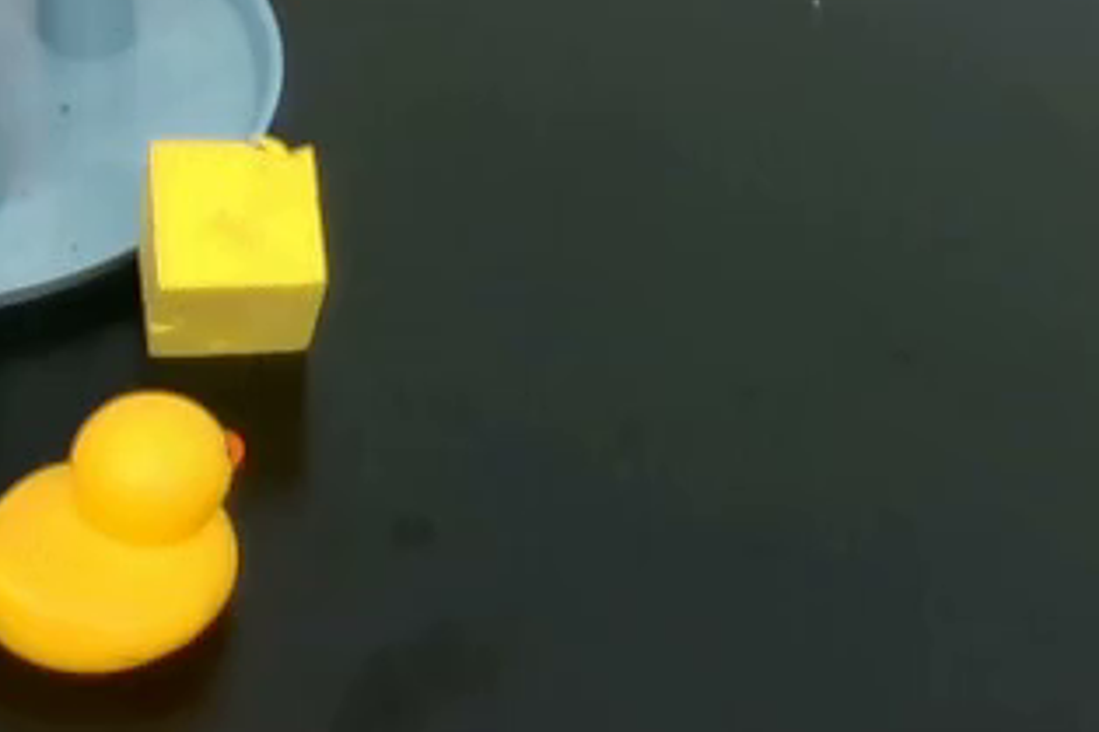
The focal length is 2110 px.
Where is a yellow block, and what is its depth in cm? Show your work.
Location: (236, 243)
Opposite edges: (234, 141), (234, 358)
Apparent span = 358 − 141 = 217 px
Real span ≈ 4.1 cm
Distance from the camera = focal length × real span ÷ apparent span = 2110 × 4.1 ÷ 217 = 39.9 cm
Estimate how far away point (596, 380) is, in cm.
41.7
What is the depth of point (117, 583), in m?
0.338
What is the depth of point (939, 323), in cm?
45.0
